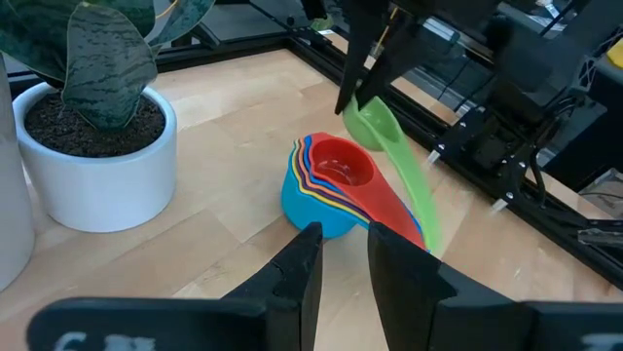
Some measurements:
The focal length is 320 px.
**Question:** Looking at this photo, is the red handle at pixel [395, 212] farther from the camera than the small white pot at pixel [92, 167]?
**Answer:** Yes

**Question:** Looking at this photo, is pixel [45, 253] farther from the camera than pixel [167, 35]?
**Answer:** Yes

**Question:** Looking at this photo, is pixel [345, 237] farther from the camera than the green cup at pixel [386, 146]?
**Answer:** Yes

